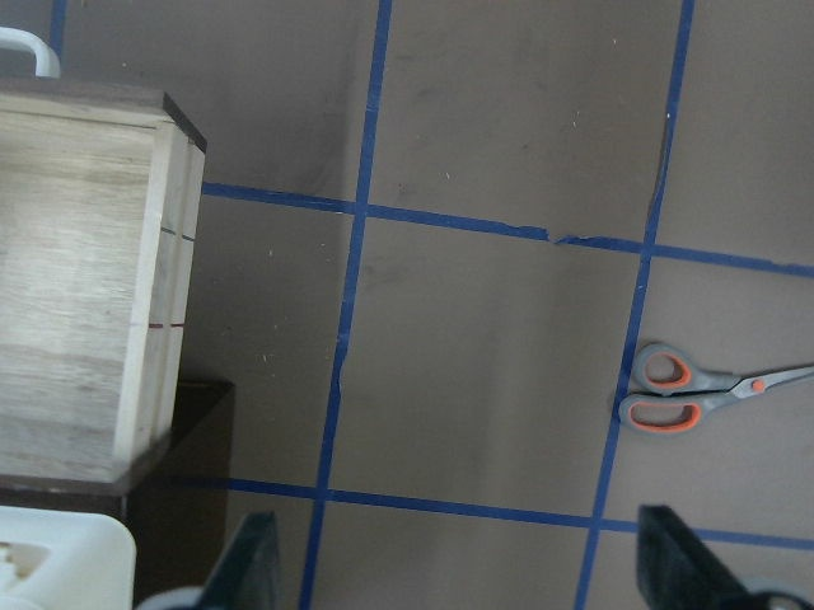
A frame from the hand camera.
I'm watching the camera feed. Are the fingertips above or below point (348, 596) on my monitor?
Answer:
Above.
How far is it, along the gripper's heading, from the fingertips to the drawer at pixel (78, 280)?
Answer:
Around 19.5 centimeters.
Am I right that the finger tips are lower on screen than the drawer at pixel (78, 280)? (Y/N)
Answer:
Y.
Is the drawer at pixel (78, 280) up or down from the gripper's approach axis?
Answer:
Up.
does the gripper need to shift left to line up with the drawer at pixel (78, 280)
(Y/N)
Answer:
Y.
